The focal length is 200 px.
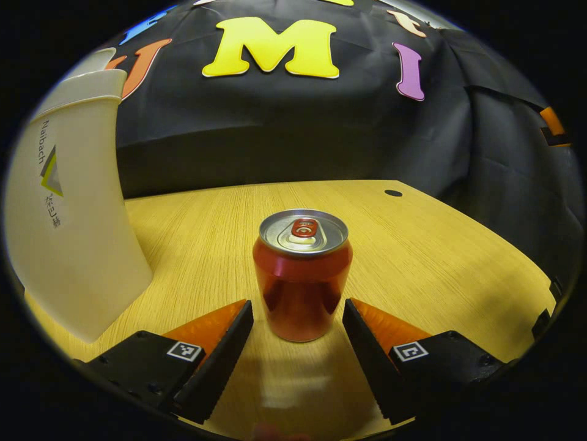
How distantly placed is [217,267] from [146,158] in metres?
0.41

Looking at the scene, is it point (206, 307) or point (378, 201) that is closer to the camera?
point (206, 307)

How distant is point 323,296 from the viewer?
10.7 centimetres

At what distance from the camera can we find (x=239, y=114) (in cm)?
39.3

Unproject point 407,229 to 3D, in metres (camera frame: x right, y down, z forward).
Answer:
(0.210, 0.017, 0.317)

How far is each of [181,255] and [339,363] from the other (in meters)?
0.25

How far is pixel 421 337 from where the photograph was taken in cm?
7.2

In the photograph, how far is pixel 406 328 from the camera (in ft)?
0.28

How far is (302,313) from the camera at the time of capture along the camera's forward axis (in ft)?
0.37

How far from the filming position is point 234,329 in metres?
0.10

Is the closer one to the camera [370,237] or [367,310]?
[367,310]

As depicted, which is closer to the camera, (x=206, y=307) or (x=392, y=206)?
(x=206, y=307)

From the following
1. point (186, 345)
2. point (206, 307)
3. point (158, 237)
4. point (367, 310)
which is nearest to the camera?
point (186, 345)

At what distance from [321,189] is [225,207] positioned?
0.787ft

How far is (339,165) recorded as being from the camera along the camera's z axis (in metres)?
0.54

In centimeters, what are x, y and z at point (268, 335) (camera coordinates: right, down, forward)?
(-2.3, 11.4, 14.3)

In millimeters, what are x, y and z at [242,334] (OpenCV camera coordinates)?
(-36, 87, 109)

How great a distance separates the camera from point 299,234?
0.353 feet

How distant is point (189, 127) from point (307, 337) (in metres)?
0.51

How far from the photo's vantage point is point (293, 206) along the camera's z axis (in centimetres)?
39.5

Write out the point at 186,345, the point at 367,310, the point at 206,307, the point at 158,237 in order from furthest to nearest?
the point at 158,237, the point at 206,307, the point at 367,310, the point at 186,345

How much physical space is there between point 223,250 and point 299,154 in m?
0.36

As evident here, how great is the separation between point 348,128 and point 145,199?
615 mm
